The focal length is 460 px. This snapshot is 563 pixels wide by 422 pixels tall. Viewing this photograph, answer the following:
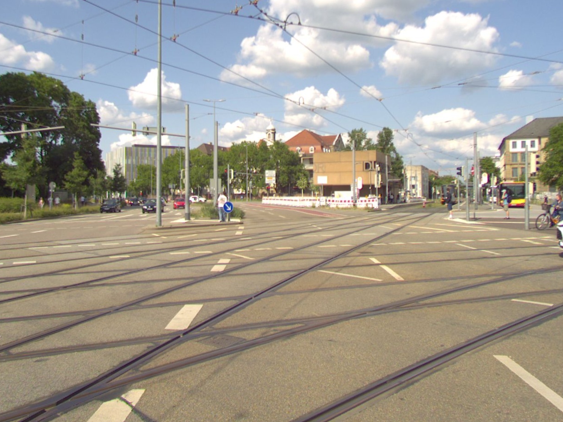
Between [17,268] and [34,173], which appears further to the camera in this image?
[34,173]

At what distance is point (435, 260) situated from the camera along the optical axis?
1179cm

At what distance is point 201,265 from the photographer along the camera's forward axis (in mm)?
10653

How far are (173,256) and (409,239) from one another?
922 cm

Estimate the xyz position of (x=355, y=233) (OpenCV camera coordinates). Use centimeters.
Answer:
(323, 95, 2109)

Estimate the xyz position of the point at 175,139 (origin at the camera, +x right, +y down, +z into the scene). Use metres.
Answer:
(-6.76, -4.41, 28.59)

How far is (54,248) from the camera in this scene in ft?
47.2

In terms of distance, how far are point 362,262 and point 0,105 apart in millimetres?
70102

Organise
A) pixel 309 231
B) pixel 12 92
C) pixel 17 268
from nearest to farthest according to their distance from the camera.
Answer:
pixel 17 268 → pixel 309 231 → pixel 12 92

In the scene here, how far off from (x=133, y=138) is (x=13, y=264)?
1881 cm

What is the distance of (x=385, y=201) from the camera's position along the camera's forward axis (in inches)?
3065

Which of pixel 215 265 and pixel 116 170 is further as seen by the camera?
pixel 116 170

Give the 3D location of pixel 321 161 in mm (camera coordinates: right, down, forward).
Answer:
(5790, -7092, 68139)

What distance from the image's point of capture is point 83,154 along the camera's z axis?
6410cm

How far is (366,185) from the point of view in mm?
65876

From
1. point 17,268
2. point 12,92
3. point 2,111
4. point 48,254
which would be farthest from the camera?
point 2,111

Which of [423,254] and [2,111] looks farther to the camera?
[2,111]

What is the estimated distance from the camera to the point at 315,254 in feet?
41.7

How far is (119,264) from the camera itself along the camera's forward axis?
1065 cm

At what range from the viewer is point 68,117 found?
225ft

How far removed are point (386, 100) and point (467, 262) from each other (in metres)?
10.2

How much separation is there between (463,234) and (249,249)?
10077 mm

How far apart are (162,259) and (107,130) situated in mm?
18918
